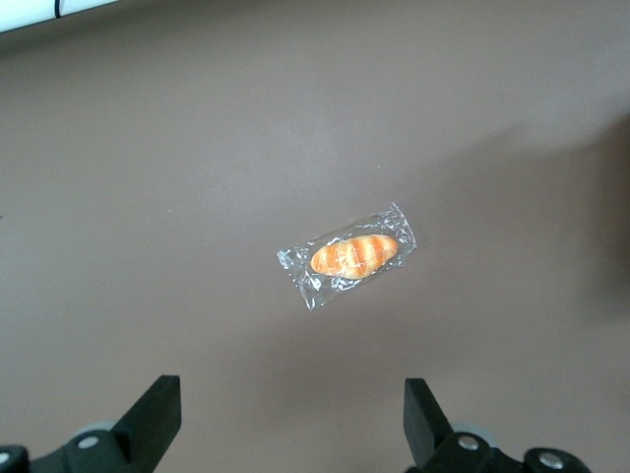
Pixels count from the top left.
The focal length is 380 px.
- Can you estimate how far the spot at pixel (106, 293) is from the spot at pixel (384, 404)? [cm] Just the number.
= 48.4
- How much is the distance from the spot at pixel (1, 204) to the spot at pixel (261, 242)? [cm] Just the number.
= 41.1
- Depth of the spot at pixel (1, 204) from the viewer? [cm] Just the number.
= 59.6
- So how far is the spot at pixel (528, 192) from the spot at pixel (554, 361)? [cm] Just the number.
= 27.9
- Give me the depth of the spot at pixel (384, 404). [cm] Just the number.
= 62.5
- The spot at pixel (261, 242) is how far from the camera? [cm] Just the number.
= 60.5
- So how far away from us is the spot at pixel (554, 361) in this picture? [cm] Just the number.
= 62.1
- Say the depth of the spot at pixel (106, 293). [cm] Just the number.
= 60.8
